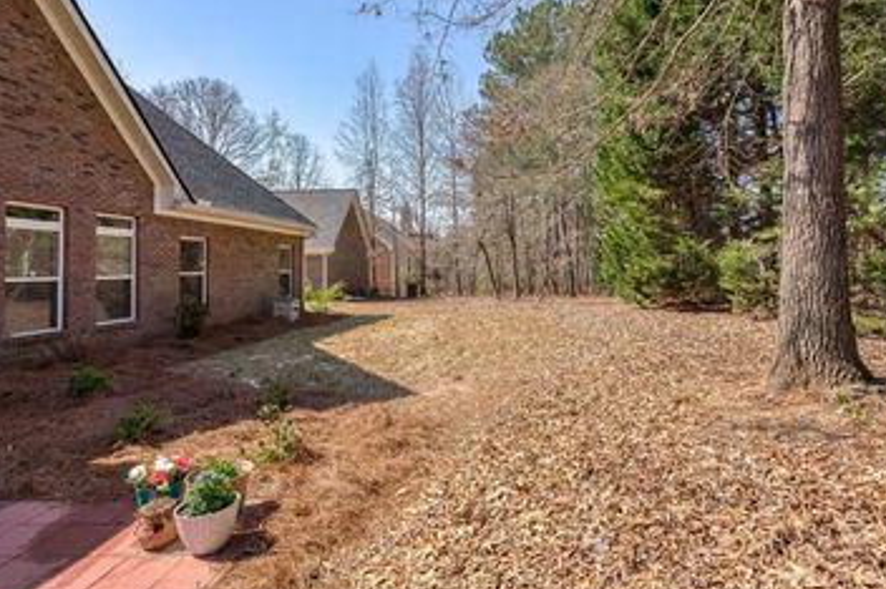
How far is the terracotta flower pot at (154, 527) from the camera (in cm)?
307.2
